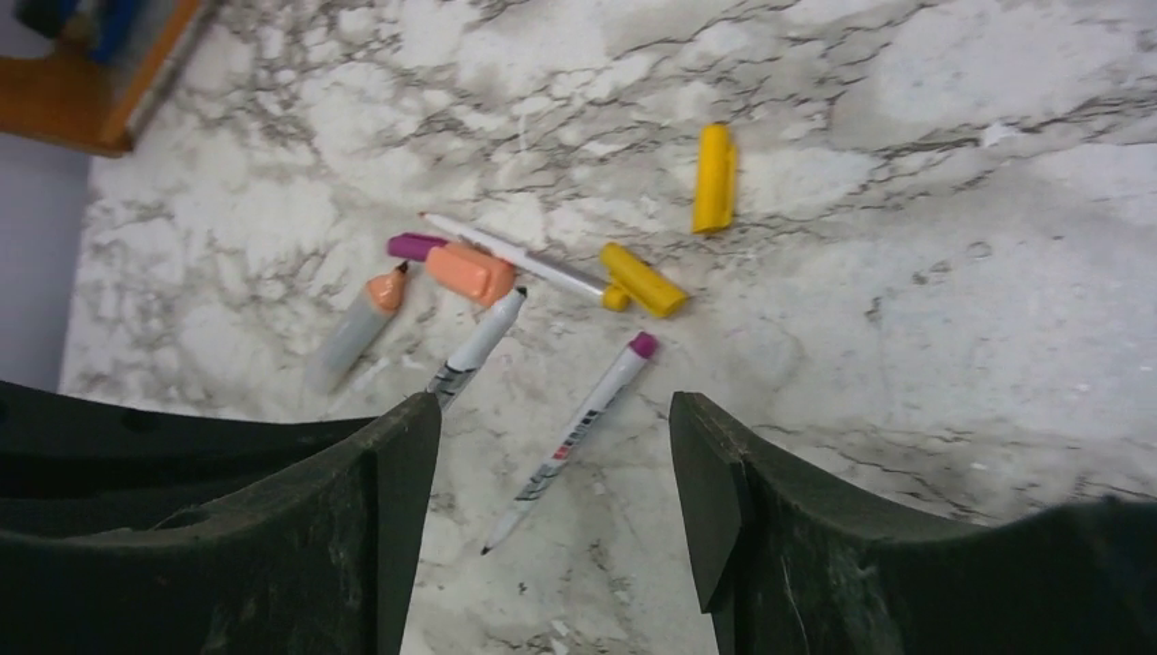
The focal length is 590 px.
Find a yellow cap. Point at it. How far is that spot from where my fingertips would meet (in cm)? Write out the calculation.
Where the fingertips would meet: pixel (555, 404), depth ~ 14.9 cm
Yellow cap: pixel (716, 149), depth ~ 22.7 cm
Ahead = object depth - fingertip depth = 22.7 - 14.9 = 7.8 cm
Right of the fingertips ~ 5.8 cm
Down from the fingertips ~ -8.8 cm
Distance = sqrt(ahead**2 + right**2 + down**2) = sqrt(7.8**2 + 5.8**2 + (-8.8)**2) = 13.1 cm
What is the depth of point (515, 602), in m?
0.28
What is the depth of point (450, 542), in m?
0.30
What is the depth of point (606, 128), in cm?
26.3
